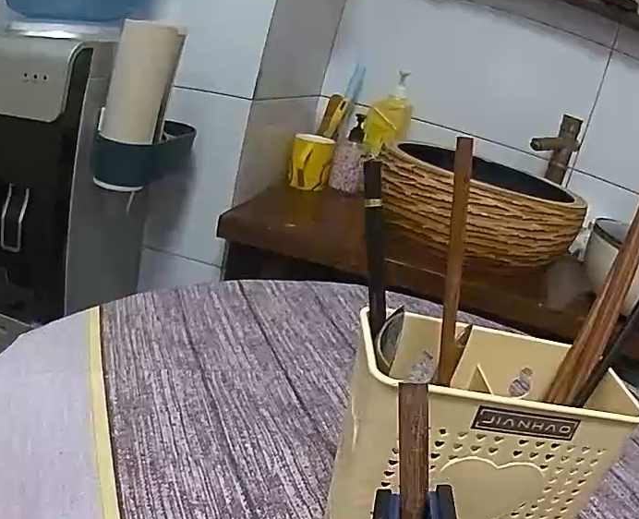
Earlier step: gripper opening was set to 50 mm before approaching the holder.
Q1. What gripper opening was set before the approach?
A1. 50 mm

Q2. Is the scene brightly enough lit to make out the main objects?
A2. Yes, it is well lit

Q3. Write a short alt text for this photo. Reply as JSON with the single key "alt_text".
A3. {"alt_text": "A gripper holding a brown stick in front of a cream utensil holder on a cloth-covered table, with a washbasin counter behind"}

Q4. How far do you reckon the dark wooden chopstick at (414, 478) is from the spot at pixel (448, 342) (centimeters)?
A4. approx. 16.5 centimeters

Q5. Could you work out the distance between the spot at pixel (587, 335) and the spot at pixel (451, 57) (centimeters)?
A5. approx. 101.8 centimeters

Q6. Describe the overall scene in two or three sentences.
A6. A cream-coloured plastic utensil holder with chopsticks stands on a table covered in a streaky grey-purple cloth, and a brown stick is held upright at the bottom of the view. Behind it, a dark wooden counter carries a textured brown basin, a tap, pump bottles and a yellow cup. A water dispenser stands on the left against a tiled wall.

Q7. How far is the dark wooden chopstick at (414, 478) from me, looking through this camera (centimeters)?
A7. approx. 11.3 centimeters

